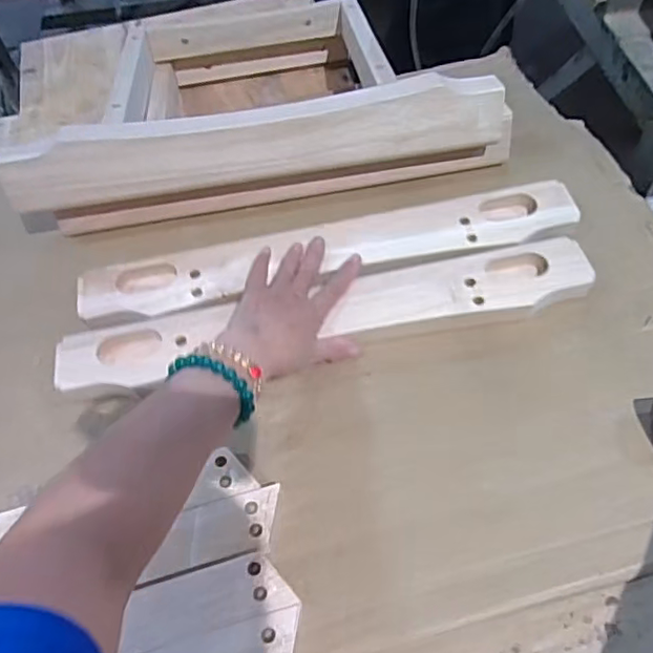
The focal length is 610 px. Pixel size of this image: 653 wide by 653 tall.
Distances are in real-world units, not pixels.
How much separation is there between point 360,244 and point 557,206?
7.75 inches

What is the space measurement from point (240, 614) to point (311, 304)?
0.249 m

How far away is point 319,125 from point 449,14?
645mm

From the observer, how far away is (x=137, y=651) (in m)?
0.405

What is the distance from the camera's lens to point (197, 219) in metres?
0.672

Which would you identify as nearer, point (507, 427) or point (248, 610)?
point (248, 610)

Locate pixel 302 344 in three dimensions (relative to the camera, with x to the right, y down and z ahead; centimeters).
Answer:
(-2.0, 1.5, 50.5)

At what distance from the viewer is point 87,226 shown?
2.111 ft

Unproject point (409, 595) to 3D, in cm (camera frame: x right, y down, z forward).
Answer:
(6.1, 19.7, 44.5)

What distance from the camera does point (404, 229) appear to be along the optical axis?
603 mm

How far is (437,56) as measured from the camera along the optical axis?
3.642 feet

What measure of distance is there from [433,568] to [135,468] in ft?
0.829

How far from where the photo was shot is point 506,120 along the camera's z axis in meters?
0.629

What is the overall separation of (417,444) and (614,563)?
0.166m

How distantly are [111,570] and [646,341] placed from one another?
0.467 meters

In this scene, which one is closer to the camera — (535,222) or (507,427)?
(507,427)

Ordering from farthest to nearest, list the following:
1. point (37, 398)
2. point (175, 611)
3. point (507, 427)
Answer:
point (37, 398) > point (507, 427) > point (175, 611)

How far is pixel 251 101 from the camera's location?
827 mm

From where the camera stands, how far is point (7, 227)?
0.669 meters

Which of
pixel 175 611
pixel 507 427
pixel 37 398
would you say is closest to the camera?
pixel 175 611

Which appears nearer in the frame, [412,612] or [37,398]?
[412,612]

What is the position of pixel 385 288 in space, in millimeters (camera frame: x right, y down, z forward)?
(54, -35, 557)

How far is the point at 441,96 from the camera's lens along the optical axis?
577 millimetres
